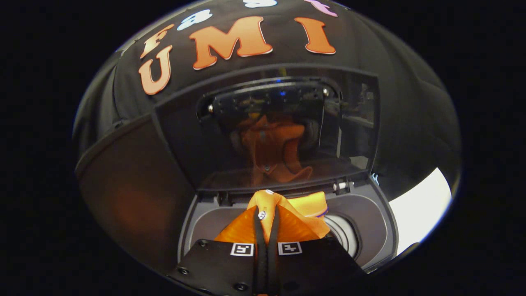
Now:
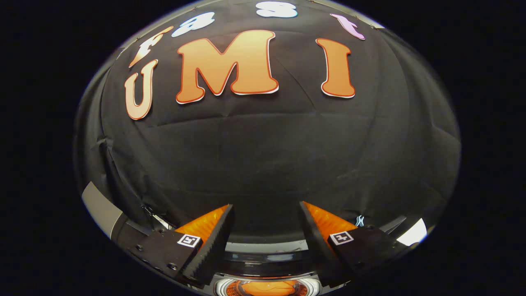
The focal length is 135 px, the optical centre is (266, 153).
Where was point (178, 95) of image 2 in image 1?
[195, 63]
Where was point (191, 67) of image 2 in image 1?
[204, 45]
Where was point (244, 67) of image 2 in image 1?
[244, 39]
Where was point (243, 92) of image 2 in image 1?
[247, 54]
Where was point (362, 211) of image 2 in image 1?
[373, 166]
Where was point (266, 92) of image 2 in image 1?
[264, 53]
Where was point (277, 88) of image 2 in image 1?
[271, 49]
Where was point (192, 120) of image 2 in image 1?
[207, 80]
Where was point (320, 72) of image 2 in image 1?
[303, 39]
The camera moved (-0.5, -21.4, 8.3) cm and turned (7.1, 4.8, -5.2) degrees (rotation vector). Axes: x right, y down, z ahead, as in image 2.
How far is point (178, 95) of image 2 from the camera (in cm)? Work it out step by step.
In image 1: (195, 63)
Lens distortion: too large to triangulate
Estimated depth ≈ 38.7 cm
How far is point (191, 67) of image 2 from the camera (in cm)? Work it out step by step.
In image 1: (204, 45)
Lens distortion: too large to triangulate
Estimated depth ≈ 33.8 cm
